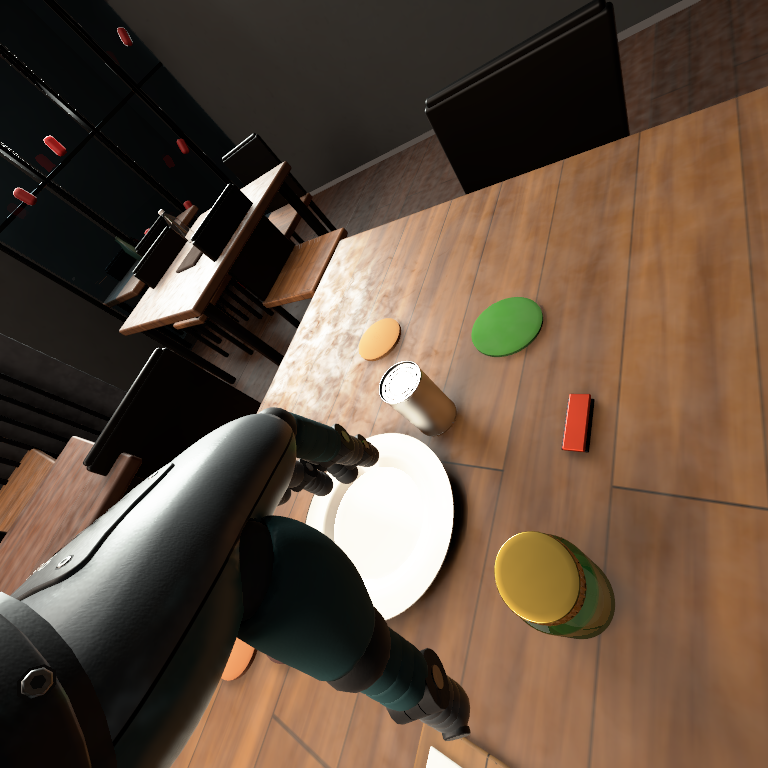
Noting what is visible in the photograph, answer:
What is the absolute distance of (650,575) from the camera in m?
0.35

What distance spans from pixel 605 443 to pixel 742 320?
19.7 cm

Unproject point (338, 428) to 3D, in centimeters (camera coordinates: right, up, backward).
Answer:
(-2.2, -2.2, -18.2)

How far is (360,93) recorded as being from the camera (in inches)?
113.42

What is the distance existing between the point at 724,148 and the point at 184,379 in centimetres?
134.0

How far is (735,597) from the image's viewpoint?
31.3 cm

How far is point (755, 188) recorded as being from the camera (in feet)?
1.56

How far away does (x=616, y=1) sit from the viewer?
2.04 meters

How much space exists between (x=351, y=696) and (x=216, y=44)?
406.0 cm

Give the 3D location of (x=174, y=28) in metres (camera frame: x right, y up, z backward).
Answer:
(-1.611, 2.733, -2.885)

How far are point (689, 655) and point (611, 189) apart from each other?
629mm

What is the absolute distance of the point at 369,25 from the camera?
8.149 ft

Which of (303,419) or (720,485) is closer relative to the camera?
(303,419)

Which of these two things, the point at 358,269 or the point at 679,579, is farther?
the point at 358,269

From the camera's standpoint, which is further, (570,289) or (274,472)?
(570,289)

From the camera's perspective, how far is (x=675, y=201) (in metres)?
0.53

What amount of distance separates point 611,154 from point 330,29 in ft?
9.51

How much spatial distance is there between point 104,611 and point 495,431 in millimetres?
494

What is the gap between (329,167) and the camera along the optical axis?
3.56 meters

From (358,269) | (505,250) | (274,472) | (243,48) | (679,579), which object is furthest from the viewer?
(243,48)

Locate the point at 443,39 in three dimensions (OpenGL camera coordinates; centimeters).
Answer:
(38.5, 222.8, -242.7)

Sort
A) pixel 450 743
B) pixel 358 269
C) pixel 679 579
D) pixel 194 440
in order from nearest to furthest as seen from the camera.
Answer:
pixel 679 579 < pixel 450 743 < pixel 358 269 < pixel 194 440

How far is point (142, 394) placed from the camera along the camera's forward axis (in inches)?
43.56
